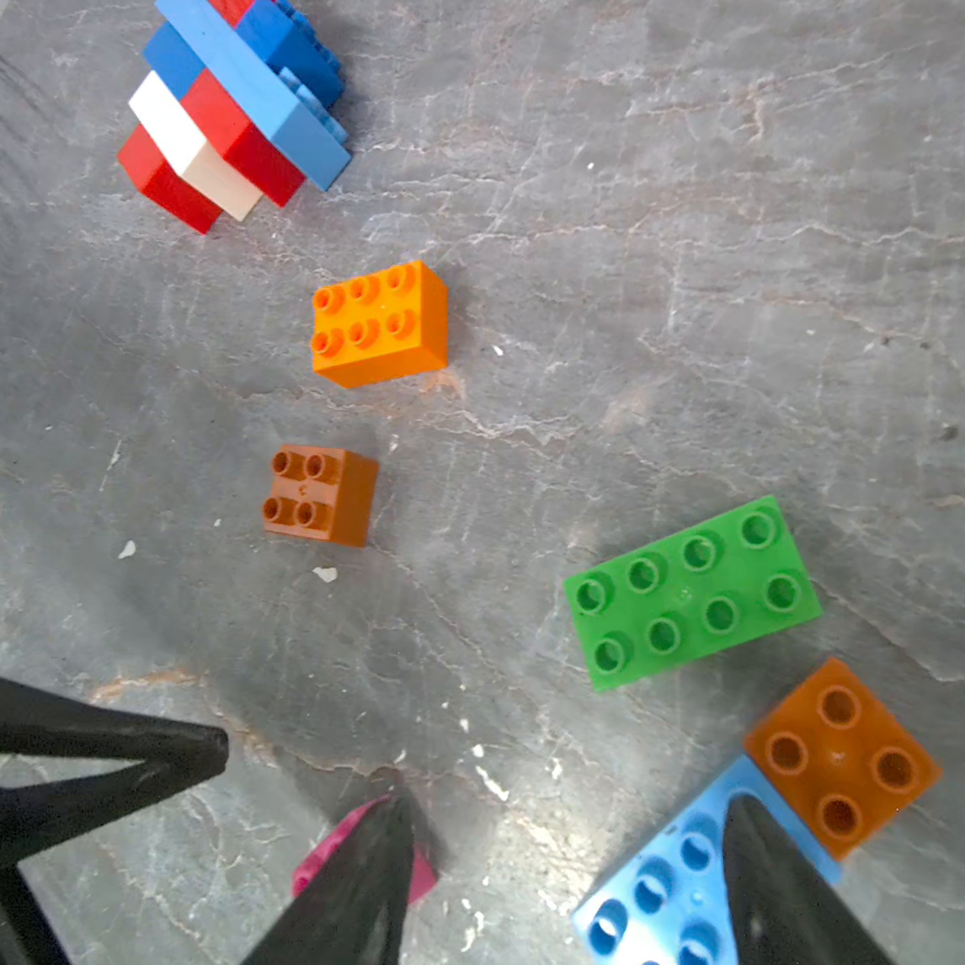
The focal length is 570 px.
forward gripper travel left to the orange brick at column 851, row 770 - 0.032 m
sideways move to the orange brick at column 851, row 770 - right by 0.068 m
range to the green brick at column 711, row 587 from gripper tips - 0.076 m
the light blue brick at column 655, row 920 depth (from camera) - 0.144 m
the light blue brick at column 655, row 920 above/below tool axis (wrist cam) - down by 0.065 m
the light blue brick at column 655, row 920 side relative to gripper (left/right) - right
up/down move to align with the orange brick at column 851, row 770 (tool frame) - down by 0.025 m
